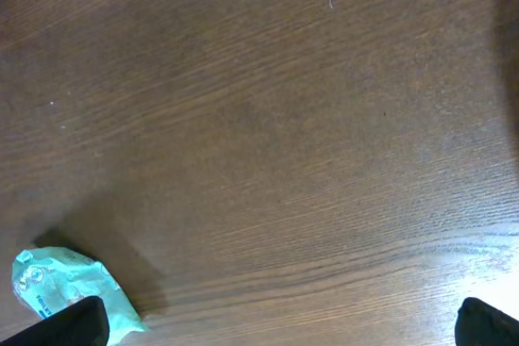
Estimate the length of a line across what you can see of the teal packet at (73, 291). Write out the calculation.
Physical size ≈ 12.6 cm
Endpoints: (15, 262), (145, 327)
Apparent size = √((145 - 15)² + (327 - 262)²) = 145 px
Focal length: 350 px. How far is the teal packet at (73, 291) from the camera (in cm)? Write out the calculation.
Distance from the camera = focal length · physical size / apparent size = 350 · 12.6 / 145 = 30.4 cm
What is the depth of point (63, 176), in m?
0.30
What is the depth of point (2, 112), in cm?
29.7
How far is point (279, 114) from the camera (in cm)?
26.3
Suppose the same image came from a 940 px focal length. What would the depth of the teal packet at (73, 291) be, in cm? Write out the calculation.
Distance from the camera = focal length · physical size / apparent size = 940 · 12.6 / 145 = 81.7 cm
